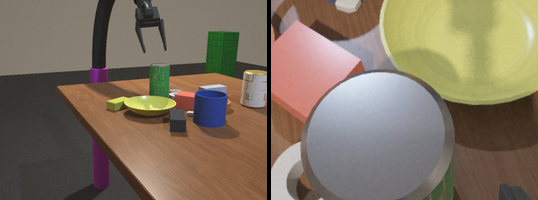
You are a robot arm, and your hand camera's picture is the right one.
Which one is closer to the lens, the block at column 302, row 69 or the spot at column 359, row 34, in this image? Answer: block at column 302, row 69
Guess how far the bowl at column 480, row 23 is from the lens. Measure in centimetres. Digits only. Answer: 31.8
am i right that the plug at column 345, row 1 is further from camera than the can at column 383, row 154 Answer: yes
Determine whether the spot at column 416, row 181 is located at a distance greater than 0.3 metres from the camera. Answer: no
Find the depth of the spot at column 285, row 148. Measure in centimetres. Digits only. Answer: 29.3
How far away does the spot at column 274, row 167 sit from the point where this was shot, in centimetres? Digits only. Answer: 26.7
